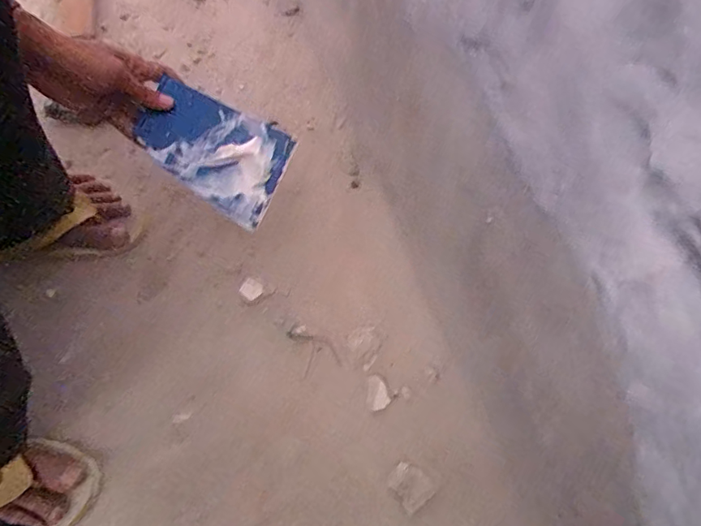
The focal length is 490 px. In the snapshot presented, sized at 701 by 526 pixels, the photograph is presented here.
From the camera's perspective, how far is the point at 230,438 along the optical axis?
50.6cm

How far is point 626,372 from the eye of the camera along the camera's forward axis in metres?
0.284

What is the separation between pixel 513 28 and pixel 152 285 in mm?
442

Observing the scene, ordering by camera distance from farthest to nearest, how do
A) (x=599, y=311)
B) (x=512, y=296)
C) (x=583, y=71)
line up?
1. (x=512, y=296)
2. (x=599, y=311)
3. (x=583, y=71)

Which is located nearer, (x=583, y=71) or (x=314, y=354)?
(x=583, y=71)

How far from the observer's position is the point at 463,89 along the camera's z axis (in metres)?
0.367

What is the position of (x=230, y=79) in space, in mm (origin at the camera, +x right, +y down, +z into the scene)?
(-165, -253, 680)

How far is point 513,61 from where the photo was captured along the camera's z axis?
0.300 meters

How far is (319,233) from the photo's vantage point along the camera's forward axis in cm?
59.5

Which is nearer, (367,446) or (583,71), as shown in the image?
(583,71)

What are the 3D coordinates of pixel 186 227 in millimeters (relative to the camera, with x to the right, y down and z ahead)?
(-196, -42, 588)

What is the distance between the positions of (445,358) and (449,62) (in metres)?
0.303

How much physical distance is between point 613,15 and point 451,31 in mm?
145

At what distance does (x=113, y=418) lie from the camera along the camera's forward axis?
0.496 m

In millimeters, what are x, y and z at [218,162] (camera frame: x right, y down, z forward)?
(-131, -99, 487)

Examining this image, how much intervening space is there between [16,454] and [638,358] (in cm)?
51.3

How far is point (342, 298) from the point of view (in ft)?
1.837

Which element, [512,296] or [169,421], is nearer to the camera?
[512,296]

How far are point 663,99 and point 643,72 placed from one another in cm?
1.6

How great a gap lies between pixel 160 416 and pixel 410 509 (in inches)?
10.56

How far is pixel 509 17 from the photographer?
0.292 m

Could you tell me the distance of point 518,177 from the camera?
0.327m

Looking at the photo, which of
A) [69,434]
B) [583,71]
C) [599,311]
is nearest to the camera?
[583,71]
